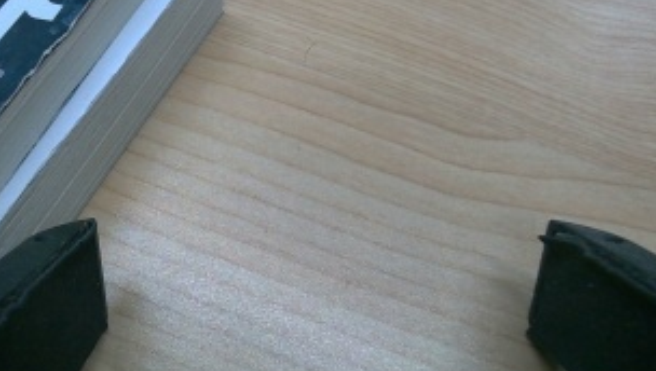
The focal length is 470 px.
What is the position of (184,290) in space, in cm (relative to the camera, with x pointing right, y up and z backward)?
(-3.2, -2.3, -9.9)

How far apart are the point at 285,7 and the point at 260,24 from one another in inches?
0.42

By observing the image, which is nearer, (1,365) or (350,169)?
(1,365)

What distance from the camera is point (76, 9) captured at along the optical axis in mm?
97

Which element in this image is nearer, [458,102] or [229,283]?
[229,283]

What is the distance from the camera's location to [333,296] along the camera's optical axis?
4.03 inches

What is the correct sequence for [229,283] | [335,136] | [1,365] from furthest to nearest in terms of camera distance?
1. [335,136]
2. [229,283]
3. [1,365]

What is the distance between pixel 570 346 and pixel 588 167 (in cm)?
6.0

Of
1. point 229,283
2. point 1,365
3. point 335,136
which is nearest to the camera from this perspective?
point 1,365

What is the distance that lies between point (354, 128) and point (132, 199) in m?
0.059

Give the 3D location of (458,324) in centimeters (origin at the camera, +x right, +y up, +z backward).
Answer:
(2.8, -3.0, -10.2)

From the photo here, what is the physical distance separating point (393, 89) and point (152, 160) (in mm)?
68

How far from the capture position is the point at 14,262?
0.213 ft

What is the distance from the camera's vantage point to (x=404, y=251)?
0.359ft

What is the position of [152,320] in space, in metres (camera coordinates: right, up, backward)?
(-0.038, -0.029, -0.095)

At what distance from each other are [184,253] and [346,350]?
4.2 cm

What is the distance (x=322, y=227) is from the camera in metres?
0.110

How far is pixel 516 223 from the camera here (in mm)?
116

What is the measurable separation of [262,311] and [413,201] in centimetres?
4.5

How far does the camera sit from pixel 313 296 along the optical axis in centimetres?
10.2

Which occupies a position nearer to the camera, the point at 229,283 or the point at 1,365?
the point at 1,365

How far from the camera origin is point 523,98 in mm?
136

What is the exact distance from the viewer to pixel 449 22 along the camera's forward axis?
0.148 m
